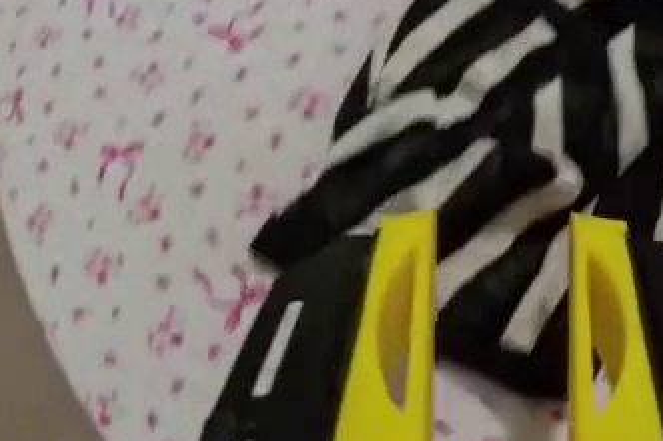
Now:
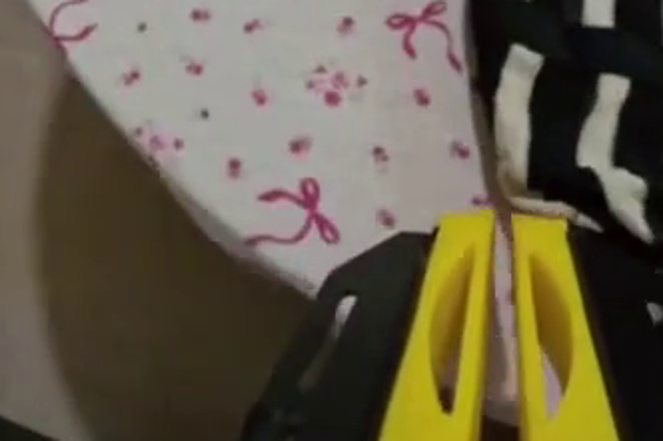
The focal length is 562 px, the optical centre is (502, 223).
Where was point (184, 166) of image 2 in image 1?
out of view
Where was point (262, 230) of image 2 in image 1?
out of view
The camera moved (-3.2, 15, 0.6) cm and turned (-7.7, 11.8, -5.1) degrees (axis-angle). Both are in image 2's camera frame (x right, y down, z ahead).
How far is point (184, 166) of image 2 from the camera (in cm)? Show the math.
In image 1: out of view, so can't triangulate
Depth by eye ≈ 18.3 cm
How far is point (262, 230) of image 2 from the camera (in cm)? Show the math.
In image 1: out of view, so can't triangulate
Depth by eye ≈ 18.9 cm
